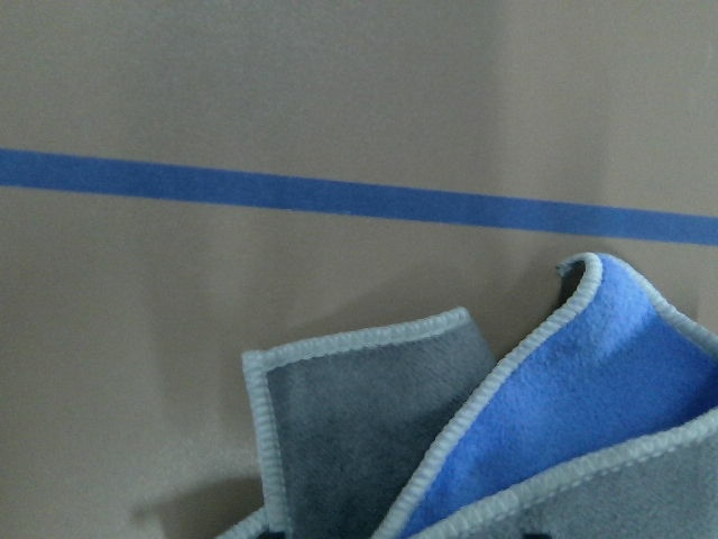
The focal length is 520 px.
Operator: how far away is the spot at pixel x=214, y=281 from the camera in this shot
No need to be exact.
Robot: 16 cm
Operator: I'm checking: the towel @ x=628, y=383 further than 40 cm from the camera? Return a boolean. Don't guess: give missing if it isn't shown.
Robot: false
